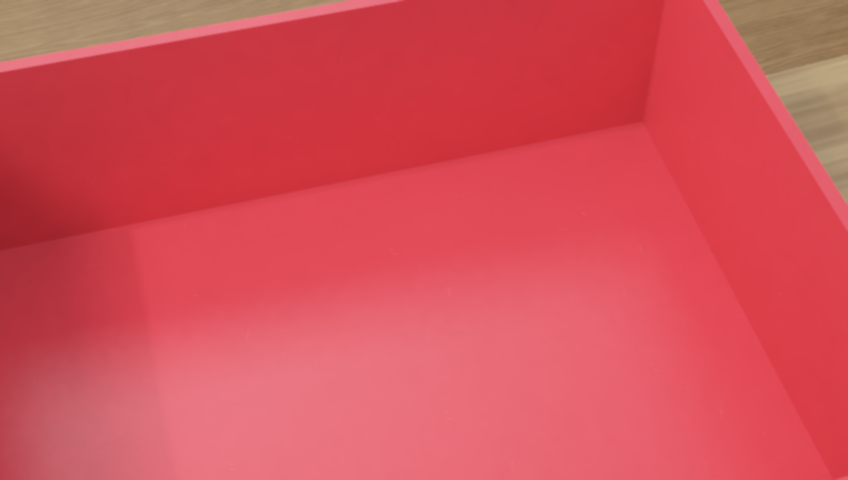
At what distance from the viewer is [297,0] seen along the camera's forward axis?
5.883 feet

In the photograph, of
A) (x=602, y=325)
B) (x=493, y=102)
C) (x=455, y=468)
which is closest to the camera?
(x=455, y=468)

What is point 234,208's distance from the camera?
0.466 meters

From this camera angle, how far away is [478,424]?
16.14 inches

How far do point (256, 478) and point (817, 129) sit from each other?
0.247 metres

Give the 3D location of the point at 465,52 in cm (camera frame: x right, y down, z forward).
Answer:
(1.4, -6.2, 44.2)

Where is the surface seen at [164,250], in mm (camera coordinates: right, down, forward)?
(-88, 4, 454)

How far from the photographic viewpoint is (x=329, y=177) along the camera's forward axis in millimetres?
470

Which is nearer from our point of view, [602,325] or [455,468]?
[455,468]

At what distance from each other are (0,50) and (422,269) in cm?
141.5

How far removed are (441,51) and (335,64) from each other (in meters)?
0.036

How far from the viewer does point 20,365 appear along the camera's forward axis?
0.424 m

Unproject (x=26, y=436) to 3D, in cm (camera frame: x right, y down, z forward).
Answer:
(-12.1, 6.0, 40.7)

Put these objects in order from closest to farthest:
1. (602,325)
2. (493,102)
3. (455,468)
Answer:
(455,468) < (602,325) < (493,102)

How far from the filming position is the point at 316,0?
1.793 meters

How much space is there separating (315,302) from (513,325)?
65 mm

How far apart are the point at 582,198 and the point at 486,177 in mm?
35

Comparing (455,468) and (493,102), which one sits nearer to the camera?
(455,468)

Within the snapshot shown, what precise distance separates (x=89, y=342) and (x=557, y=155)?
176mm

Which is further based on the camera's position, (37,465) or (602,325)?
(602,325)

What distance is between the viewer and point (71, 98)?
0.412 metres

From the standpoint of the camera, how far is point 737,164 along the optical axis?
1.373 feet

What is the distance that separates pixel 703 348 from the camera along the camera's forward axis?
428 mm
